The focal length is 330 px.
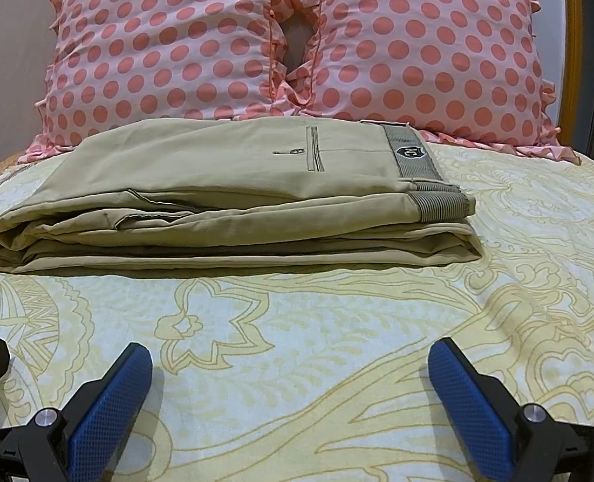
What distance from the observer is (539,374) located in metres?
0.093

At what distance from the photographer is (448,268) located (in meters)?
0.161

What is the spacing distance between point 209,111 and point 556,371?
467mm

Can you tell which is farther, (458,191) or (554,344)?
(458,191)

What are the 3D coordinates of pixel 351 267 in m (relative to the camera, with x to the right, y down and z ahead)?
(0.027, 0.013, 0.164)

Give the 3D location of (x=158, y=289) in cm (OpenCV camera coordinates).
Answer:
(-6.7, 2.3, 15.0)

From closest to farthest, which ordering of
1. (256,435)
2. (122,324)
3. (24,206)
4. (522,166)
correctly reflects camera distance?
(256,435), (122,324), (24,206), (522,166)

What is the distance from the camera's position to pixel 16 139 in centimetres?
55.9

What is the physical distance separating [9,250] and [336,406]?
22.0 centimetres

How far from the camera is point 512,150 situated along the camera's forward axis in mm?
394

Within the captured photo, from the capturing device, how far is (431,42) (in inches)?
14.52

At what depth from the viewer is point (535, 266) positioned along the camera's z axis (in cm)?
15.3

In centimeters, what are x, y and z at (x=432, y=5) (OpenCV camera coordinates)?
(19.2, -33.5, 35.4)

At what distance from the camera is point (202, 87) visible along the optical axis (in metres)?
0.421

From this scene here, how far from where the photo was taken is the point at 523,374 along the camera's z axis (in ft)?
0.319

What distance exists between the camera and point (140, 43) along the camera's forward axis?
400 millimetres

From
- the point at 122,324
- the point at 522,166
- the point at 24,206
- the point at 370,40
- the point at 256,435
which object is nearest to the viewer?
the point at 256,435

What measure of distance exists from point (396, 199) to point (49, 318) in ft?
0.604

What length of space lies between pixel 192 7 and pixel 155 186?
16.10 inches

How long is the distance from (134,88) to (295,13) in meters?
0.295

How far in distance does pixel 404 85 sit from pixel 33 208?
432 millimetres

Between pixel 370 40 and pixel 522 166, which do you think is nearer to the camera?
pixel 522 166

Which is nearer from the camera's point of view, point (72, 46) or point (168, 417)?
point (168, 417)
